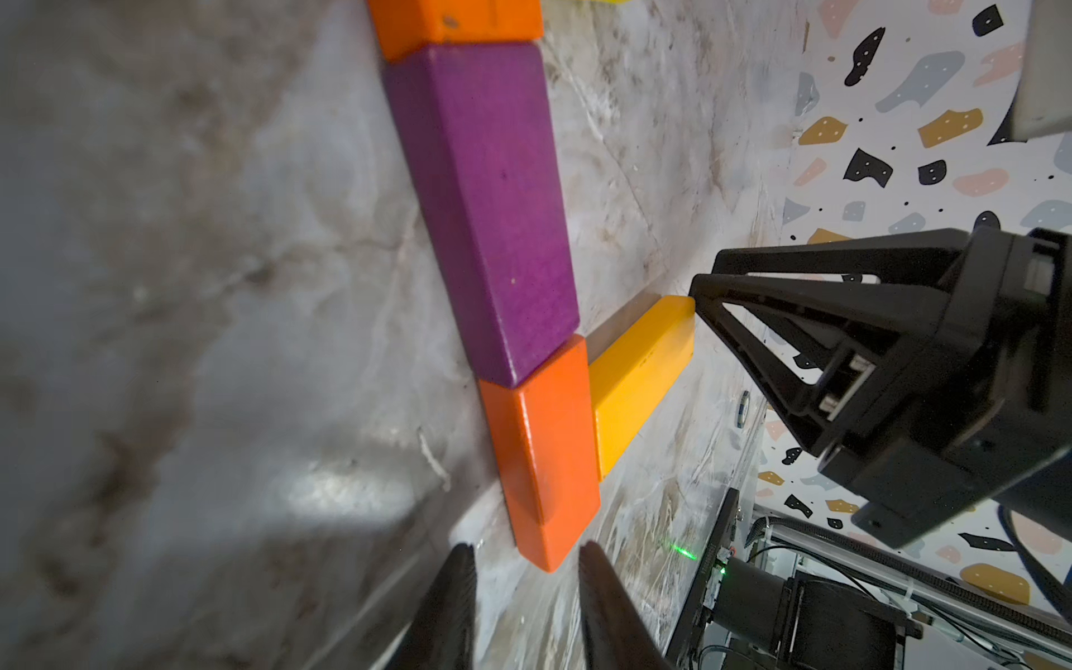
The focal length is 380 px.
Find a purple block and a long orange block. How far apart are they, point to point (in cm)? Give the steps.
Purple block: at (467, 96), depth ~ 6.2 cm
Long orange block: at (537, 415), depth ~ 9.0 cm
Offset across the image ~ 5.5 cm
Depth offset = 9.0 - 6.2 = 2.8 cm
Straight-line distance = sqrt(offset across the image**2 + depth offset**2) = sqrt(5.5**2 + 2.8**2) = 6.2 cm
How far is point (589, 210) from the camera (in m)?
0.120
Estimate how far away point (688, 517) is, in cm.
29.6
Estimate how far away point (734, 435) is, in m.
0.402
